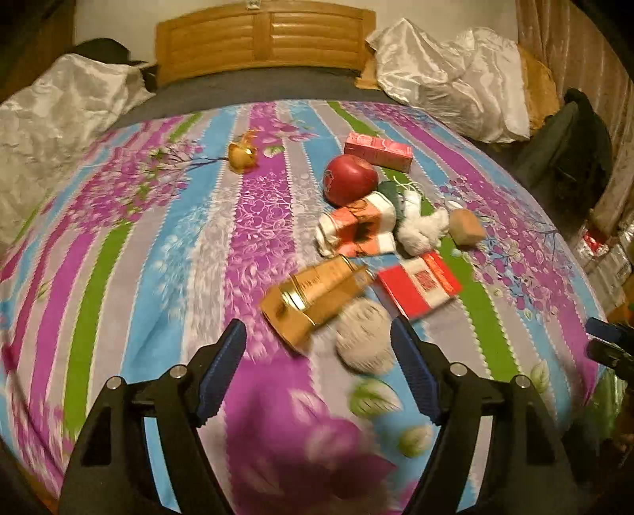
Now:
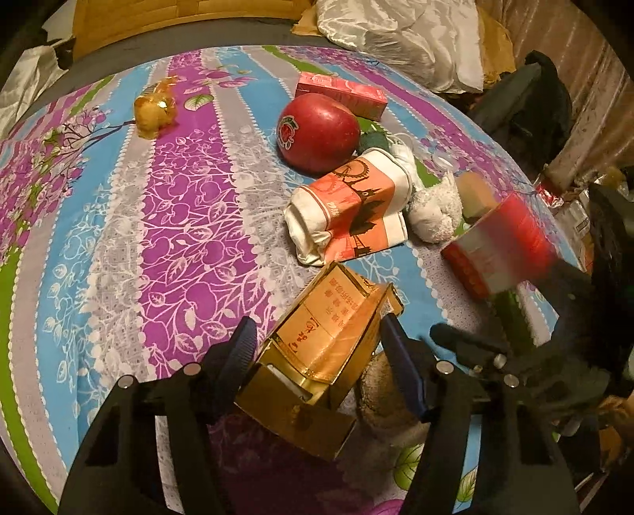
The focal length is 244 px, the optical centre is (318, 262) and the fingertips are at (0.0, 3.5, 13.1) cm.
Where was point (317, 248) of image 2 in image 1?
[331, 247]
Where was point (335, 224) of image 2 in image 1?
[342, 234]
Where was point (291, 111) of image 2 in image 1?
[331, 166]
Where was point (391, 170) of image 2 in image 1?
[381, 205]
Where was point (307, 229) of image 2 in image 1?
[325, 235]
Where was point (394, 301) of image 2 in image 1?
[367, 276]
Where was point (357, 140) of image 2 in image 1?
[373, 187]
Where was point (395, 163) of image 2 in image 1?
[386, 201]
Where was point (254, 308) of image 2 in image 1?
[289, 271]
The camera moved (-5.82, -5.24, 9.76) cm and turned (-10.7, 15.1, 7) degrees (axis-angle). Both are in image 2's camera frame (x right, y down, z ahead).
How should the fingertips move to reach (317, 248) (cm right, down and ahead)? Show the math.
In image 1: (331, 247)
Lens distortion: small
Corrected for the turn = (331, 247) rotated by (10.7, -15.1, -7) degrees = (260, 202)
Shift in x = 260 - 317 = -57 px
Pixels from centre = 260 - 318 = -58 px
Depth = (focal length * move right - pixels from centre * move ahead) / shift = (244 * (-5.82) - (-58) * 9.76) / (-57) = (-1420.08 - (-566.08)) / (-57) = -854 / (-57) = 15.0 cm
Right of the camera = (x - centre x) * depth / focal length = (317 - 318) * 15.0 / 244 = -0.1 cm
Down from the camera = (y - centre y) * depth / focal length = (248 - 262) * 15.0 / 244 = -0.9 cm
Offset = (right, down, depth) - fingertips = (-0.1, -0.9, 15.0) - (0.0, 3.5, 13.1) = (-0.1, -4.4, 1.9) cm
Is that point where the fingertips would close? no
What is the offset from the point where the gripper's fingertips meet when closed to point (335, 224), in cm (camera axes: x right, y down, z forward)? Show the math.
In image 1: (342, 234)
Lens distortion: small
Corrected for the turn = (342, 234) rotated by (10.7, -15.1, -7) degrees = (270, 187)
Shift in x = 270 - 335 = -65 px
Pixels from centre = 270 - 318 = -48 px
Depth = (focal length * move right - pixels from centre * move ahead) / shift = (244 * (-5.82) - (-48) * 9.76) / (-65) = (-1420.08 - (-468.48)) / (-65) = -951.6 / (-65) = 14.6 cm
Right of the camera = (x - centre x) * depth / focal length = (335 - 318) * 14.6 / 244 = 1.0 cm
Down from the camera = (y - centre y) * depth / focal length = (224 - 262) * 14.6 / 244 = -2.3 cm
Offset = (right, down, depth) - fingertips = (1.0, -2.3, 14.6) - (0.0, 3.5, 13.1) = (1.0, -5.8, 1.5) cm
Is that point where the fingertips would close? no
